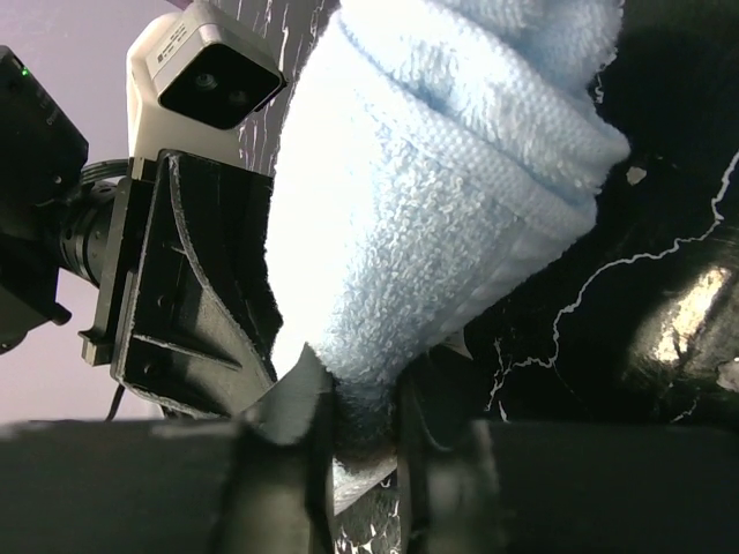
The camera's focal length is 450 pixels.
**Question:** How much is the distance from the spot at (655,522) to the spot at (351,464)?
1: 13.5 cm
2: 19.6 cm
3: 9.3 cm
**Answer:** 3: 9.3 cm

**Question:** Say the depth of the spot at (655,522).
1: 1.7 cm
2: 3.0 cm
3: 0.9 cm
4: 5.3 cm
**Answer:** 2: 3.0 cm

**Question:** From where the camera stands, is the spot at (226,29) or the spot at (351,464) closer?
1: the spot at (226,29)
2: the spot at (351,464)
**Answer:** 2: the spot at (351,464)

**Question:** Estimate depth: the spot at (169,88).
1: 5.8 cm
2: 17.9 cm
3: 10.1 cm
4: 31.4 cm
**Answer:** 2: 17.9 cm

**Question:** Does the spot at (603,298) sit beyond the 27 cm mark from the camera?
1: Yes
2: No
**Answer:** 2: No

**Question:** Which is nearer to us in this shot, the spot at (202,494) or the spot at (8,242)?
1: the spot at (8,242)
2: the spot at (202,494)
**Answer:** 2: the spot at (202,494)

